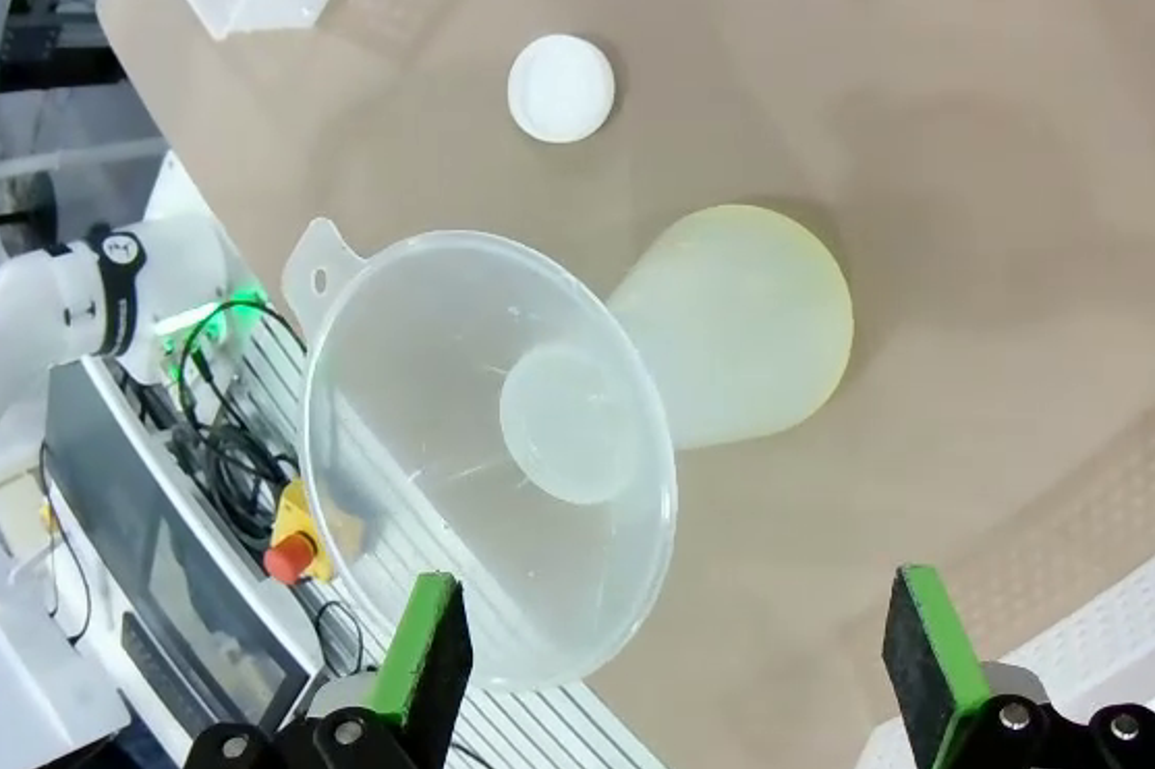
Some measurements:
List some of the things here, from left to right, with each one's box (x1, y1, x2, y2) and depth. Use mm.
1. red emergency stop button: [263, 533, 317, 585], 615 mm
2. white bottle cap: [508, 35, 616, 143], 342 mm

